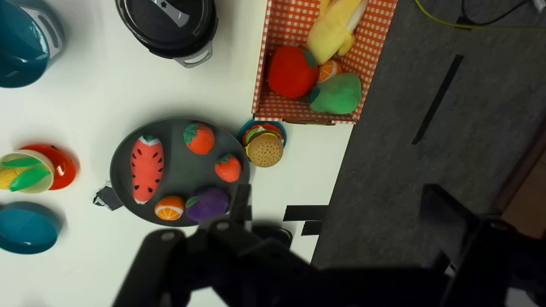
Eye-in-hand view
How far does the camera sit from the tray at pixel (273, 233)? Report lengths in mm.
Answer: 742 millimetres or so.
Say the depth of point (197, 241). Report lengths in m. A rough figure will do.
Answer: It's about 0.11 metres away.
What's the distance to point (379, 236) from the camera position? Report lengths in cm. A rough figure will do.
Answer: Approximately 207 centimetres.
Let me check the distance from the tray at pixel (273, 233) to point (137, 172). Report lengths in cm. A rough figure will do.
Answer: ~35 centimetres
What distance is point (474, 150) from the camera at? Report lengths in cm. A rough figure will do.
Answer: Roughly 184 centimetres.
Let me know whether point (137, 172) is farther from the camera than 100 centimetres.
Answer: no
